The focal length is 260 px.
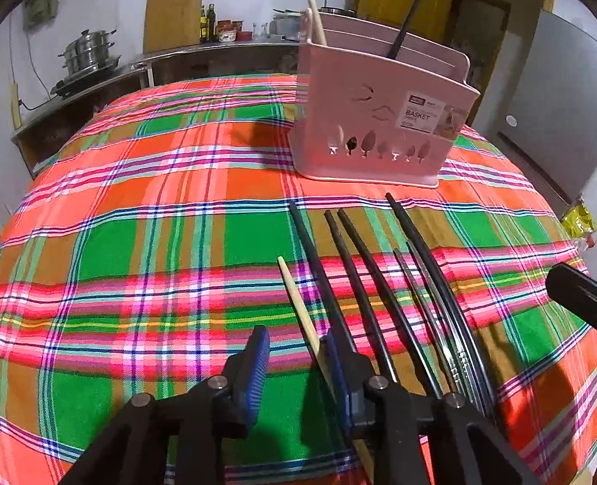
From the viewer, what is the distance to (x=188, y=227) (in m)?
0.162

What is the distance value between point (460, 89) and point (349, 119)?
0.324 ft

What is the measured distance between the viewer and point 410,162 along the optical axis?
21.1cm

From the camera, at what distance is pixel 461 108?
0.164 metres

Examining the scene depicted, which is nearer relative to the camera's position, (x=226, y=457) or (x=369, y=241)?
(x=226, y=457)

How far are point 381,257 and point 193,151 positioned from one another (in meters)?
0.190

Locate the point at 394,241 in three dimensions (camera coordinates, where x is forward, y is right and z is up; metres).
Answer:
(0.175, 0.068, 0.002)

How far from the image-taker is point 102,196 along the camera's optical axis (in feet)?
0.566

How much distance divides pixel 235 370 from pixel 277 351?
38 mm

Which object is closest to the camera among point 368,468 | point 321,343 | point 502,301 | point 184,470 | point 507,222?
point 184,470

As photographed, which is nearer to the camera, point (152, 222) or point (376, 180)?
point (152, 222)

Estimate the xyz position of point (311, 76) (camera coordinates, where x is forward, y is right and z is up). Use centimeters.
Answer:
(15.3, 0.9, 11.6)

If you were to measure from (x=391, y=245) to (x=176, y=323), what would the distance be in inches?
5.69

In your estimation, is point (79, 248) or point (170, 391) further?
point (79, 248)

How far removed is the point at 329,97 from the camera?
0.531ft

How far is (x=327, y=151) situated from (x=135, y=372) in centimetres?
19.9

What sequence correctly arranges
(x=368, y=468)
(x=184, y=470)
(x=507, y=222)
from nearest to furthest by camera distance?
(x=184, y=470), (x=368, y=468), (x=507, y=222)

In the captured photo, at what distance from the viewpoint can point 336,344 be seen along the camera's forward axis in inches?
3.96

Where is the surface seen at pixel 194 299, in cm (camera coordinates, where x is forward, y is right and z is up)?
(13.2, -5.8, -3.1)

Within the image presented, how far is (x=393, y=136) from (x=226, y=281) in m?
0.168

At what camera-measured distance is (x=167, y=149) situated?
0.722 ft

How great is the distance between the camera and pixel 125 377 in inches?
3.74

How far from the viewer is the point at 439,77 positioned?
0.468 ft
